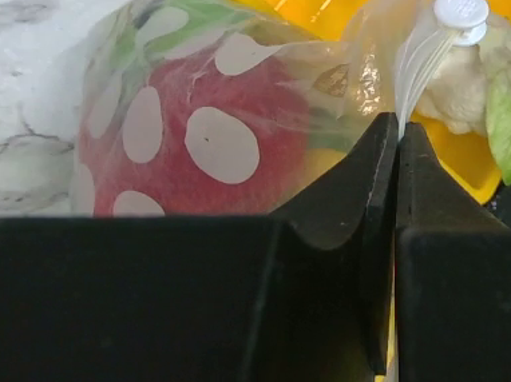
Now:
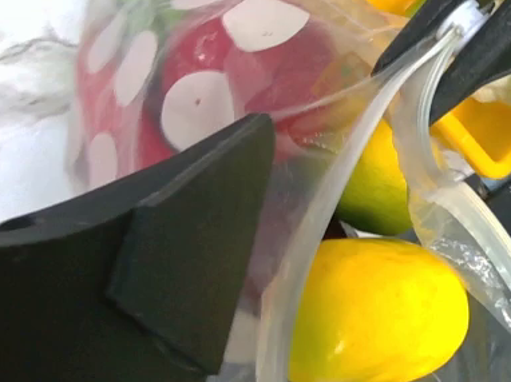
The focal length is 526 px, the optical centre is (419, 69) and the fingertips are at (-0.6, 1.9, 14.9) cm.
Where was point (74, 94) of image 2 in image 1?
[74, 171]
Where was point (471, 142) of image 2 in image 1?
[452, 171]
